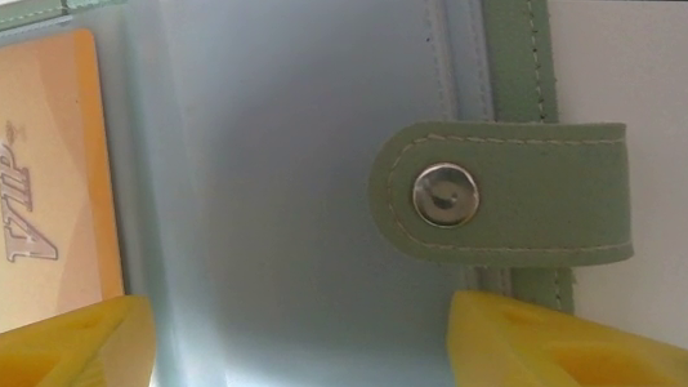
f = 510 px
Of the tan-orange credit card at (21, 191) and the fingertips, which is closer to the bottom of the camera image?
The fingertips are nearer the bottom of the camera image than the tan-orange credit card at (21, 191).
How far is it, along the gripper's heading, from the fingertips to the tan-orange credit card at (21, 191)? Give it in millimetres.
32 millimetres ahead.
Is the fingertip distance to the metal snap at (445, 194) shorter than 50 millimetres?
yes
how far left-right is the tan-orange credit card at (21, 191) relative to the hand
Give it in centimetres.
Just about 6.5 centimetres left.
